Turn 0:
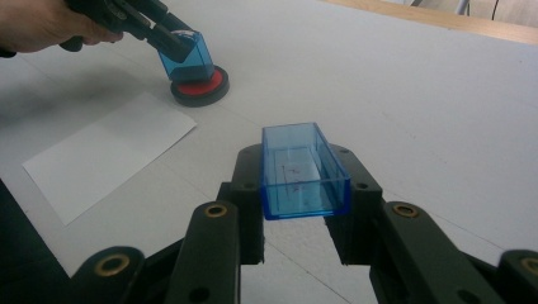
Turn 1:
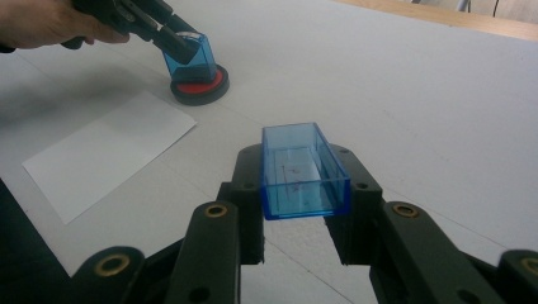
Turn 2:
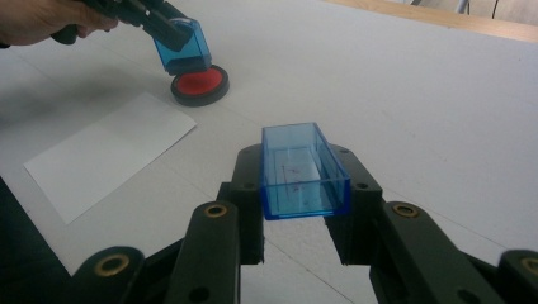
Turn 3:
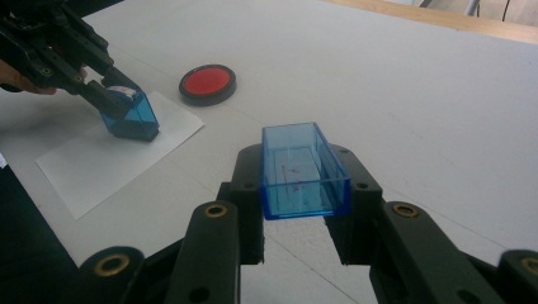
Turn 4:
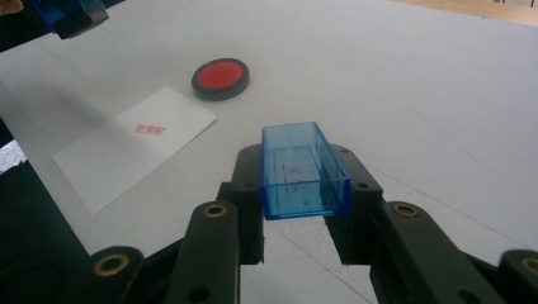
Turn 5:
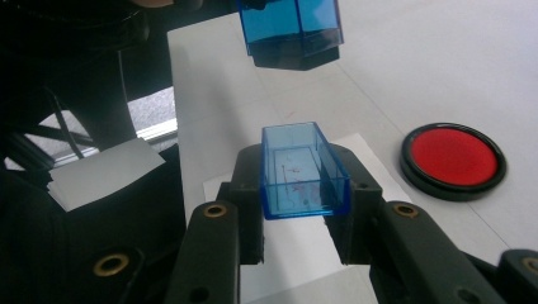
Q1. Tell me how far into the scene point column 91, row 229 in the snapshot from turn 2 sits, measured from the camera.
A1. 0.223m

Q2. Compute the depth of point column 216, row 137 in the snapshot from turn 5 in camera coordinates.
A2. 0.280m

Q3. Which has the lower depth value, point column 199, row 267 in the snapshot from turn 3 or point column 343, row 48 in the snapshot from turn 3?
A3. point column 199, row 267 in the snapshot from turn 3

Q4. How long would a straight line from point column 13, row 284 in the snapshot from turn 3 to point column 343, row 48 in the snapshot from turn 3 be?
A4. 0.410m

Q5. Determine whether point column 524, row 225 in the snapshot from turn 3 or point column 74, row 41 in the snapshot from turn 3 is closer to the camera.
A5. point column 524, row 225 in the snapshot from turn 3

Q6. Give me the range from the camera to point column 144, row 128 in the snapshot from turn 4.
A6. 0.300m

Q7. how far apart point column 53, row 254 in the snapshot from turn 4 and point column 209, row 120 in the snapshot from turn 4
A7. 0.176m

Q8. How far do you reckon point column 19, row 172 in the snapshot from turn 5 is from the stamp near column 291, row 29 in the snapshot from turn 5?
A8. 0.344m

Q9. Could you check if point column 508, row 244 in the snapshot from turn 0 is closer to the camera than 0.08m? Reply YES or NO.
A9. NO

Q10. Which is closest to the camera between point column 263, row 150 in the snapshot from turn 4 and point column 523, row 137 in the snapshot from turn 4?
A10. point column 263, row 150 in the snapshot from turn 4

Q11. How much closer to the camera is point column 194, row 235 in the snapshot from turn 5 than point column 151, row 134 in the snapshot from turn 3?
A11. 0.223m

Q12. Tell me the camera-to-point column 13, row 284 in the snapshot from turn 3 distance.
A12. 0.203m

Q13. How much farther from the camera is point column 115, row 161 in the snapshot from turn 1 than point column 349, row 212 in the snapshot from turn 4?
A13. 0.191m

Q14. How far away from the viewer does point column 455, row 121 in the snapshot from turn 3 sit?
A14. 0.266m

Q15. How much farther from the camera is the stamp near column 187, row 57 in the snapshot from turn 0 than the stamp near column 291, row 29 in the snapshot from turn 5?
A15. 0.178m

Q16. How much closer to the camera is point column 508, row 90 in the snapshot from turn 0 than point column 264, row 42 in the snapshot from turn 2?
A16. 0.109m

